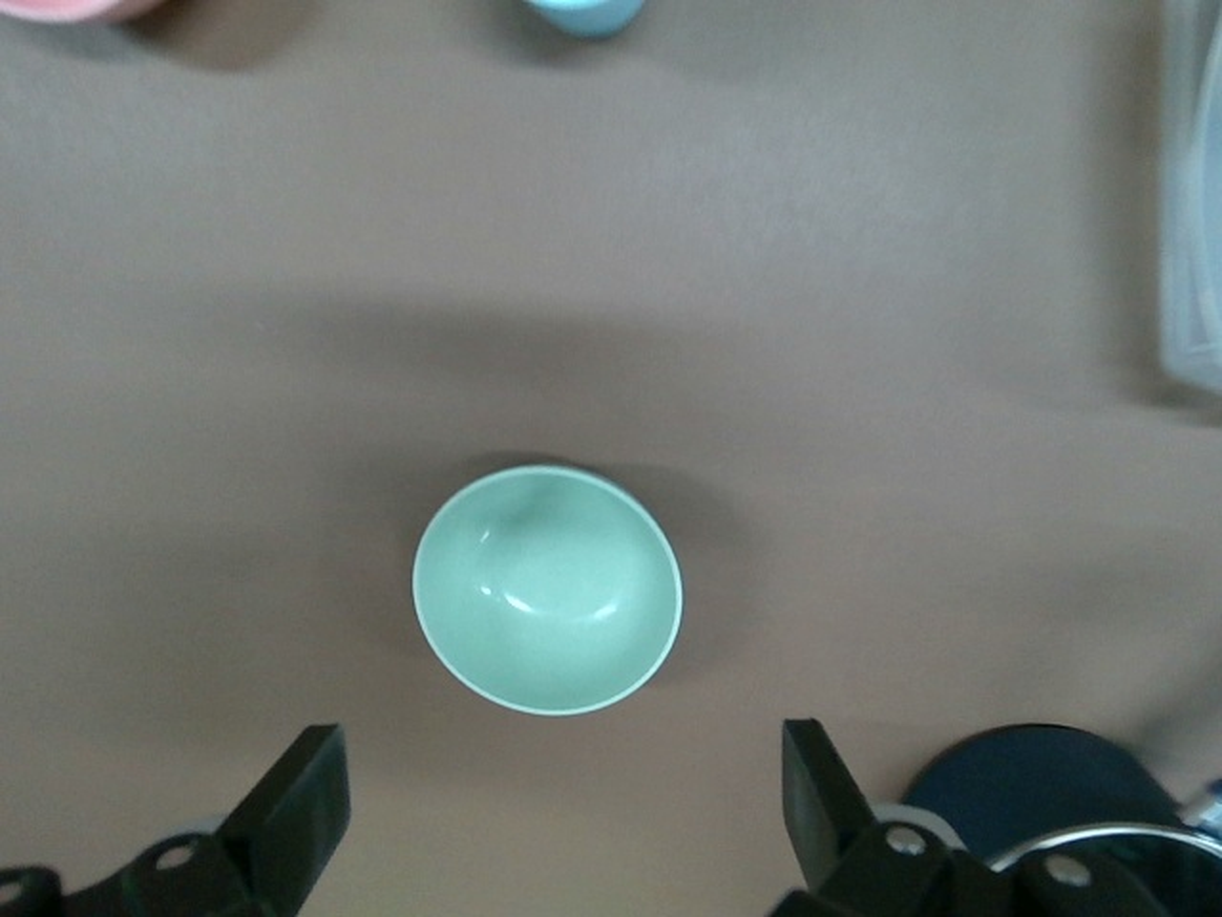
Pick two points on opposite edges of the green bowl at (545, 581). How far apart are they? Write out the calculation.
Physical size ≈ 13.7 cm
Edge pixels: (415, 591), (680, 591)
Apparent size = 680 − 415 = 265 px
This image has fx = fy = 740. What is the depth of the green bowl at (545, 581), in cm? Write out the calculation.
Distance = focal length × physical size ÷ apparent size = 740 × 13.7 ÷ 265 = 38.3 cm
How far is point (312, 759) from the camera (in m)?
0.133
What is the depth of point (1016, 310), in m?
0.356
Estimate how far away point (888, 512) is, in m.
0.390
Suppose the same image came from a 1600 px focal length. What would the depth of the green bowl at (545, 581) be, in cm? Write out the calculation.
Distance = focal length × physical size ÷ apparent size = 1600 × 13.7 ÷ 265 = 82.7 cm
